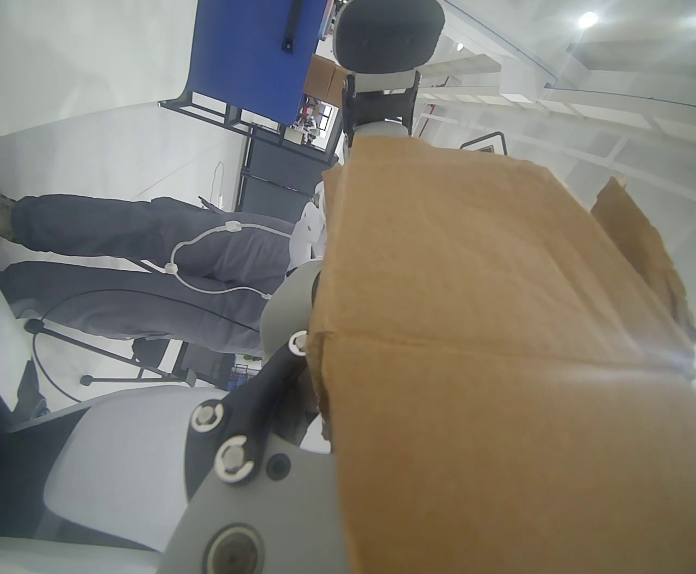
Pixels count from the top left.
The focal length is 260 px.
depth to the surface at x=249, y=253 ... 28.9 inches
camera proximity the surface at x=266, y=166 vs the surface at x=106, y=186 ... The surface at x=106, y=186
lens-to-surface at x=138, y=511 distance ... 9.5 inches
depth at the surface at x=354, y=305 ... 2.8 inches
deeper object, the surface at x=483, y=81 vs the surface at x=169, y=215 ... The surface at x=483, y=81
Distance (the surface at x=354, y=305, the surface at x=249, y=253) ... 28.3 inches
